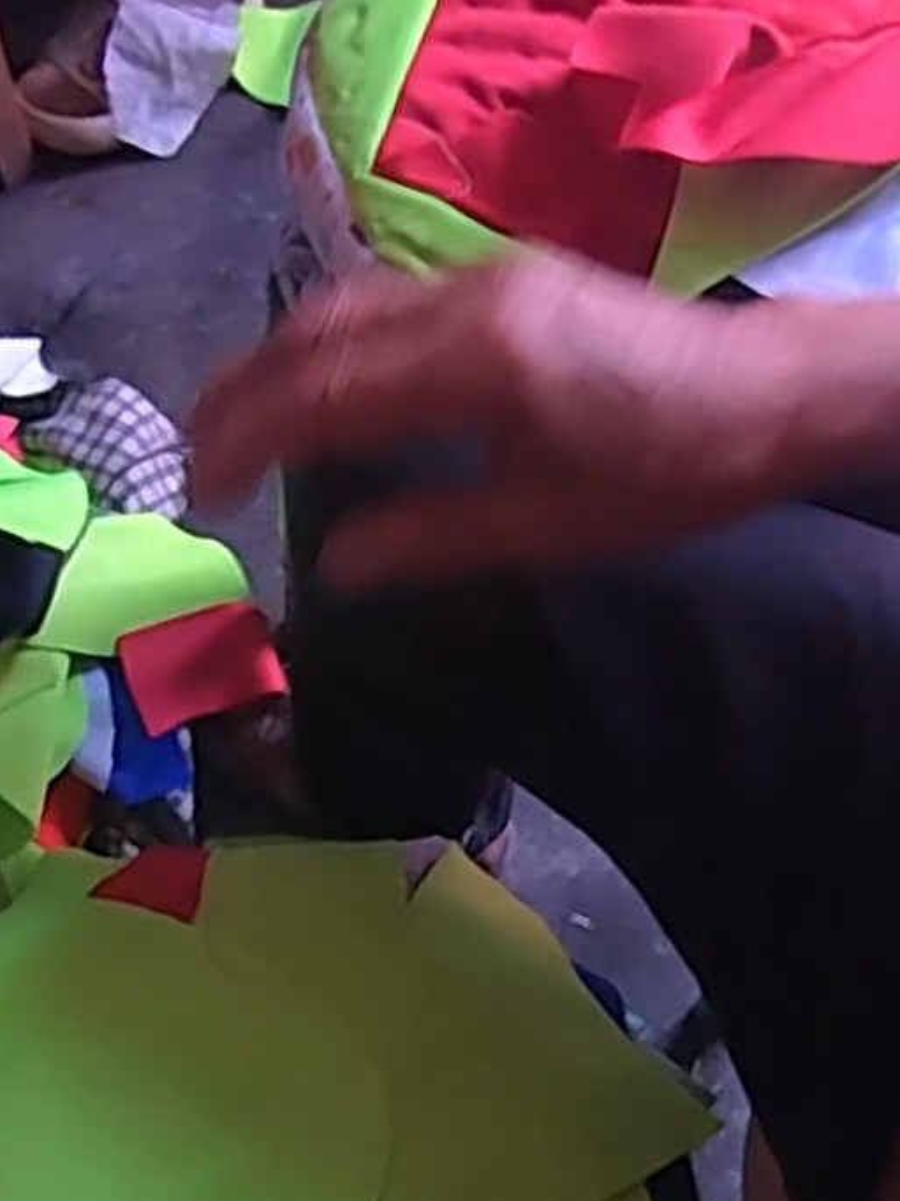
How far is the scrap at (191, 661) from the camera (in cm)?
80.8
